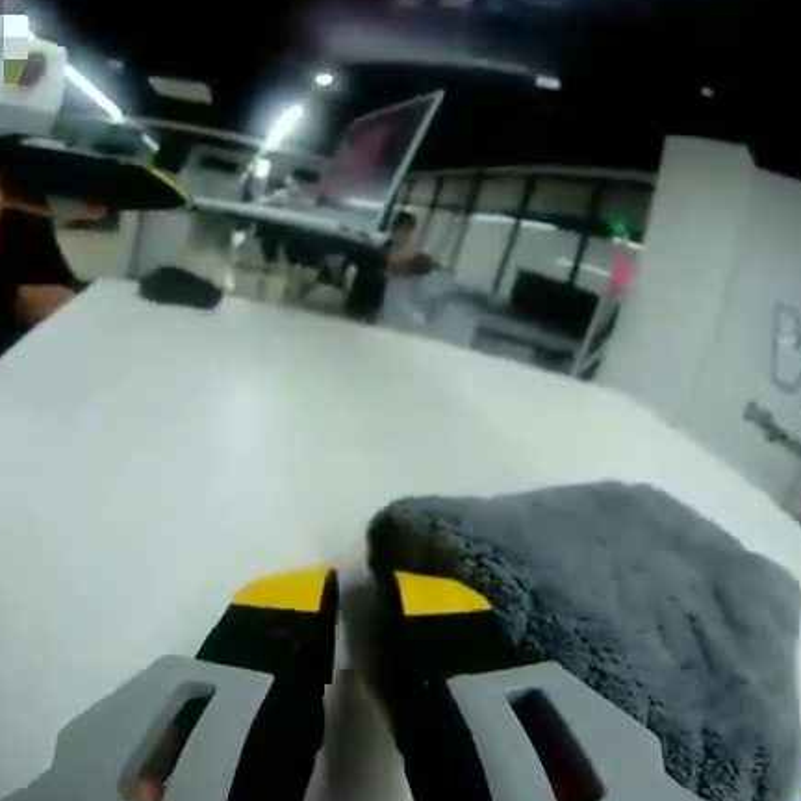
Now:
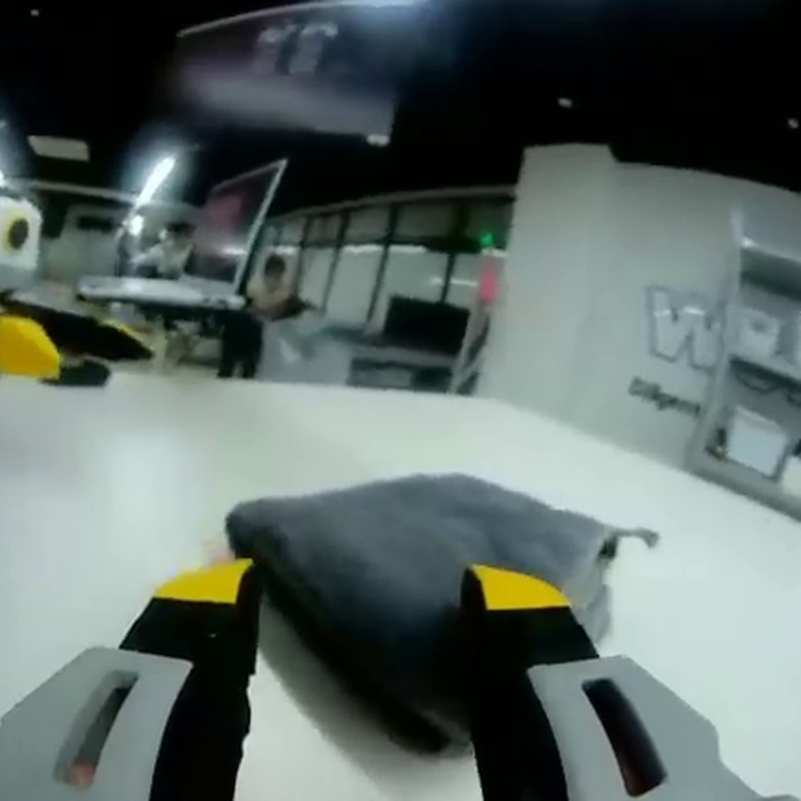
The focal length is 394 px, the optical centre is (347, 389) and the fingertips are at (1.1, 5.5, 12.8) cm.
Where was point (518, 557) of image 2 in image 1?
[746, 622]
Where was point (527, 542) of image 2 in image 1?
[750, 600]
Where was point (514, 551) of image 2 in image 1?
[739, 610]
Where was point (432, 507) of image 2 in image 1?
[643, 532]
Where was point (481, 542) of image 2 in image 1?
[706, 592]
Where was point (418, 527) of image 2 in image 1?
[630, 557]
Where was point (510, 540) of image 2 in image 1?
[734, 594]
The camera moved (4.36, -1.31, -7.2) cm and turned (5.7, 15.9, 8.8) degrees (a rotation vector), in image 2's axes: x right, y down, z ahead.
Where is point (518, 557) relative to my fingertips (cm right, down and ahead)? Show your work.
Match in image 1: (746, 622)
Lens distortion: too large to triangulate
Depth by eye ≈ 16.7 cm
Right of the camera ≈ 8.3 cm
Down from the camera ≈ 8.2 cm
From the fingertips = (right, down, depth) − fingertips = (8.3, 8.2, 16.7) − (1.1, 5.5, 12.8) = (7.2, 2.7, 3.9) cm
Would the fingertips close on that exact spot? no
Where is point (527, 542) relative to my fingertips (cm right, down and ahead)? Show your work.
Match in image 1: (750, 600)
Lens distortion: too large to triangulate
Depth by eye ≈ 17.9 cm
Right of the camera ≈ 9.4 cm
Down from the camera ≈ 8.0 cm
From the fingertips = (right, down, depth) − fingertips = (9.4, 8.0, 17.9) − (1.1, 5.5, 12.8) = (8.3, 2.5, 5.1) cm
Would the fingertips close on that exact spot? no
